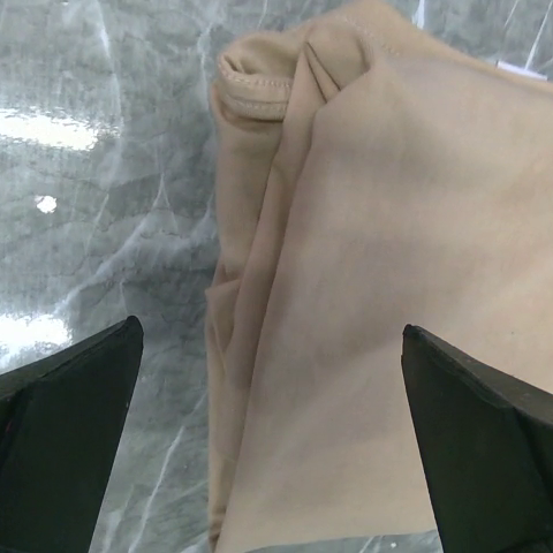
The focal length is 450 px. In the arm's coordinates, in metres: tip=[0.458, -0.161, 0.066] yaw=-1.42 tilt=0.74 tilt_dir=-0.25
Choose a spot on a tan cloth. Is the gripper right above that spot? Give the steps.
Tan cloth: pixel (403, 181)
Going straight down, the gripper lands at: (253, 313)
Offset right in the picture ≈ 0.058 m
Offset up in the picture ≈ 0.049 m
Picture right, in the arm's axes = (cos(yaw), sin(yaw)) = (cos(-1.42), sin(-1.42)) = (0.150, -0.989)
Picture up, in the arm's axes = (-sin(yaw), cos(yaw)) = (0.989, 0.150)
Move = offset right × picture right + offset up × picture up = 0.058 × (0.150, -0.989) + 0.049 × (0.989, 0.150) = (0.057, -0.050) m
Target = tip + move = (0.458, -0.161) + (0.057, -0.050) = (0.515, -0.211) m
Distance to move = √(0.057² + (-0.050)²) = 0.076 m
Lined up (within 0.02 m)? 0.076 ≥ 0.02, so no
